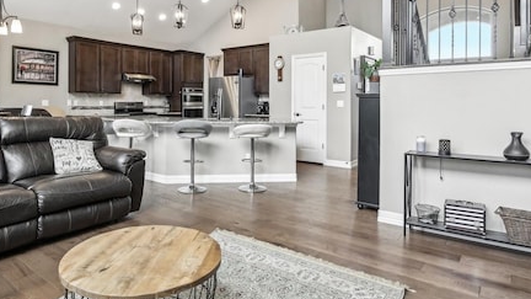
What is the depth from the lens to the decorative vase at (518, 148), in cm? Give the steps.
Edges: (516, 131), (516, 161)
Real span parallel to the image plane ≈ 23.1 cm
Span in the image = 161 − 131 = 30 px
Focal length ≈ 350 px
Depth = focal length × real span / span in the image = 350 × 23.1 / 30 = 269.5 cm
